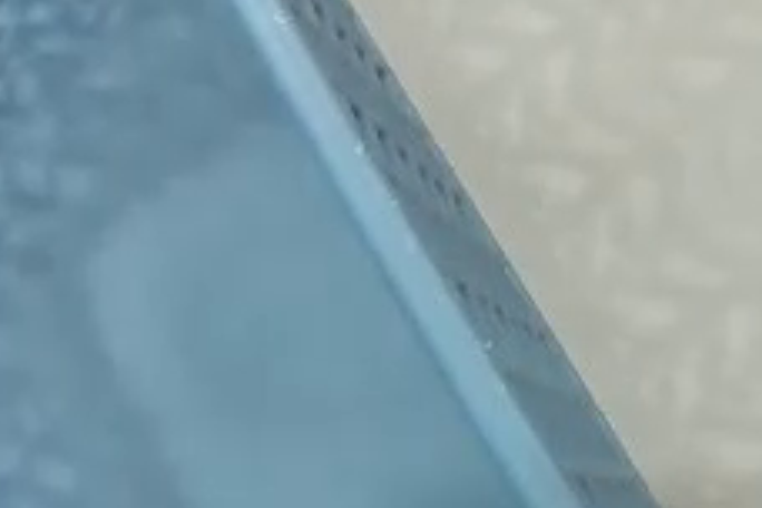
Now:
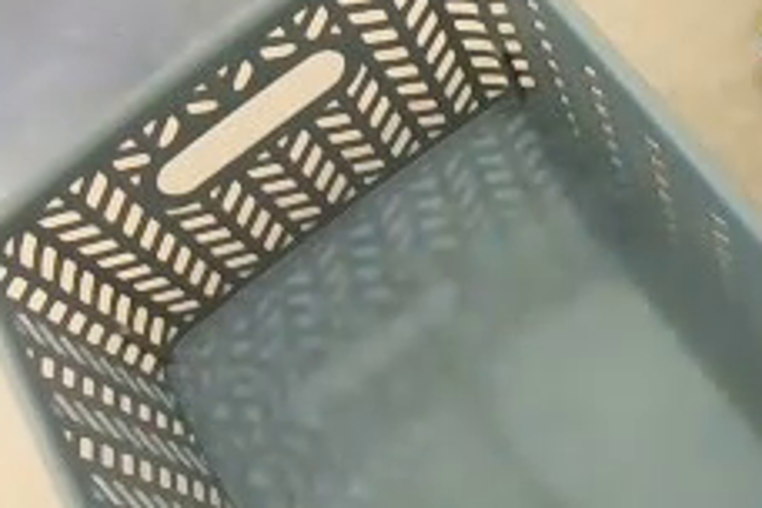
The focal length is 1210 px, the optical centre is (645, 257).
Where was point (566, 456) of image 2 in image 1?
[189, 412]
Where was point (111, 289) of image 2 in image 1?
out of view
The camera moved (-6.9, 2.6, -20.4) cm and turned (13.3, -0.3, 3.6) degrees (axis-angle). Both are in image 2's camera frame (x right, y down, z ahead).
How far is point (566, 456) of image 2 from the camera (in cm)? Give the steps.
Match in image 1: (189, 412)
Lens distortion: too large to triangulate
Depth by eye ≈ 45.2 cm
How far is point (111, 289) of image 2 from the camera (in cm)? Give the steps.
Match in image 1: out of view, so can't triangulate
Depth by eye ≈ 44.9 cm
